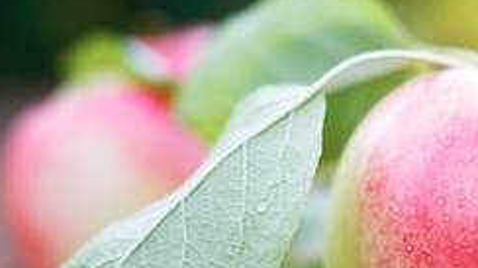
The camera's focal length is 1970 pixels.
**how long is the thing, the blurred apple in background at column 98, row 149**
Approximately 7.3 cm

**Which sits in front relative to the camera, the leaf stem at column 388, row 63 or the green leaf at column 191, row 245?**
The green leaf

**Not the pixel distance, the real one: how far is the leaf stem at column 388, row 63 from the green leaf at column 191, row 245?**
Approximately 8.2 cm

